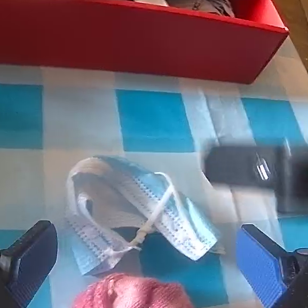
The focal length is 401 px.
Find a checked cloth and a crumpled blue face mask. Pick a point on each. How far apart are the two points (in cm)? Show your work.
Checked cloth: at (1, 120), depth: about 25.7 cm
Crumpled blue face mask: at (140, 214), depth: about 22.9 cm
Difference across the image: about 11.0 cm
Depth difference = 25.7 - 22.9 = 2.8 cm
Total distance = sqrt(difference across the image^2 + depth difference^2) = sqrt(11.0^2 + 2.8^2) = 11.4 cm
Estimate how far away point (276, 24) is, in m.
0.303
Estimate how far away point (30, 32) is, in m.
0.261
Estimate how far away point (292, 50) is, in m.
0.404
